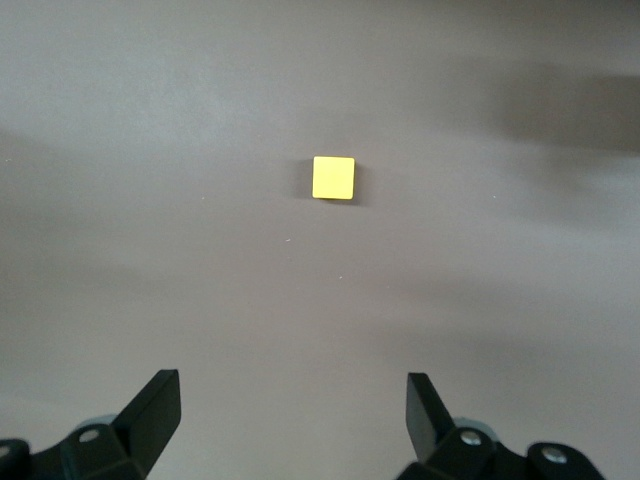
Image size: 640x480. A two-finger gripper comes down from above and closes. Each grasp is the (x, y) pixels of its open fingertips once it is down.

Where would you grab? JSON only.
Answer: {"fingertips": [[307, 177], [360, 178]]}

